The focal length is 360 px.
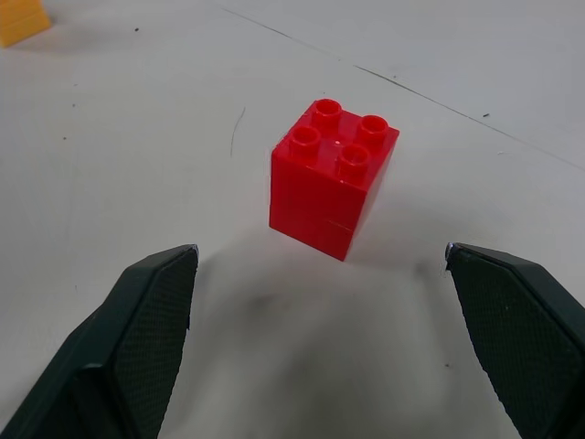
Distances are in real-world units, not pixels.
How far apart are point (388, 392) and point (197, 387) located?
0.050 meters

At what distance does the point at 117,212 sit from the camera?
12.7 centimetres

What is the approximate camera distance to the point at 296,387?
0.313ft

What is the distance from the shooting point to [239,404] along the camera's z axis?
0.301ft

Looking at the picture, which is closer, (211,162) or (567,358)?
(567,358)

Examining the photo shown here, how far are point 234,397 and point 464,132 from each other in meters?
0.148

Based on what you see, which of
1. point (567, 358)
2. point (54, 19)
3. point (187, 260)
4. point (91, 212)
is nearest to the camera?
point (567, 358)

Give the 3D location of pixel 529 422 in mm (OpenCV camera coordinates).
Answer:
(45, 38, 67)

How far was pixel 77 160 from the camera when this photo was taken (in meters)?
0.142

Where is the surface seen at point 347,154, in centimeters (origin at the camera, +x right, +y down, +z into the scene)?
(1.6, -1.8, 9.9)

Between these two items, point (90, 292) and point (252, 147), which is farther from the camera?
point (252, 147)

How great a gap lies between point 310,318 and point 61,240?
0.086 metres

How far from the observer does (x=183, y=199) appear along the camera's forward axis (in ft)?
0.435

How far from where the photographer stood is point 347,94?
18.1 centimetres

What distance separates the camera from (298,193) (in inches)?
4.24

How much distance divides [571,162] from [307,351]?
146 mm

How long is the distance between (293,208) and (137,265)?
2.04 inches

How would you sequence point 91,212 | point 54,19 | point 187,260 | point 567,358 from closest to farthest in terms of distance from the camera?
point 567,358 → point 187,260 → point 91,212 → point 54,19

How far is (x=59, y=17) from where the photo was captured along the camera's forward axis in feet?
0.684

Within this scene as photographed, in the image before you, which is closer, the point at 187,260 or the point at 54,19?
the point at 187,260

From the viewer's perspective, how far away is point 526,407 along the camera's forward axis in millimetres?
68

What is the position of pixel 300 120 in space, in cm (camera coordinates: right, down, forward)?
(0.3, -3.0, 10.9)
